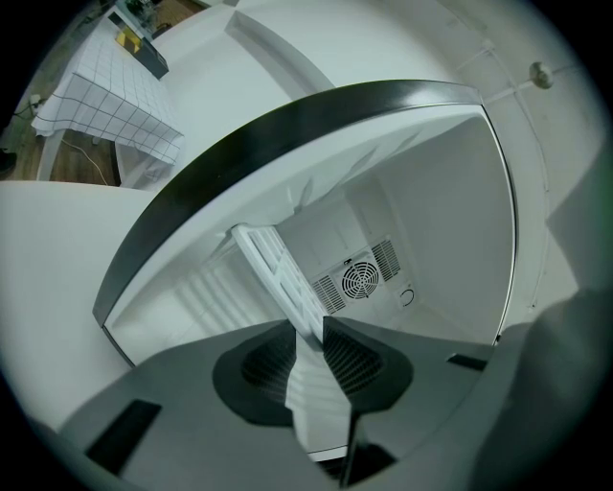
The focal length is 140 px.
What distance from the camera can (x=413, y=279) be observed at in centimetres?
30.5

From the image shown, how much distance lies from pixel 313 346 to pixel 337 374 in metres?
0.03

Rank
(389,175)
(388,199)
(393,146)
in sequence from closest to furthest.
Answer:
1. (393,146)
2. (389,175)
3. (388,199)

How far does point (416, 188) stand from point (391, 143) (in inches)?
7.00

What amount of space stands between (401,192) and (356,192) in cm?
8.4

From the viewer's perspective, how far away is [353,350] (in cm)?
6.4

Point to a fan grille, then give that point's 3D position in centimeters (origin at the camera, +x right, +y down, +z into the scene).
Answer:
(361, 279), at (11.5, 7.0, 29.1)

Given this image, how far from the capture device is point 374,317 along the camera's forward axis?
0.31 meters

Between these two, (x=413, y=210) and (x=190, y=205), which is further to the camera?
(x=413, y=210)

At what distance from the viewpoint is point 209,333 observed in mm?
182

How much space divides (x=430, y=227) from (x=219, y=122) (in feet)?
1.90

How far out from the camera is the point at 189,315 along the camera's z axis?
0.549 ft

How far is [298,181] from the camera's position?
0.06 meters

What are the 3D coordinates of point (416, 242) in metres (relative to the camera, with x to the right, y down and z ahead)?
(0.225, -0.009, 0.258)

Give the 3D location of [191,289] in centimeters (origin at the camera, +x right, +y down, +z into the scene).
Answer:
(-18.6, 6.9, 19.3)

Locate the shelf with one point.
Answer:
(279, 269)

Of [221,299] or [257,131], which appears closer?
[257,131]

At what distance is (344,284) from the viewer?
0.29m

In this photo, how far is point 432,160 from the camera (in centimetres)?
13.6
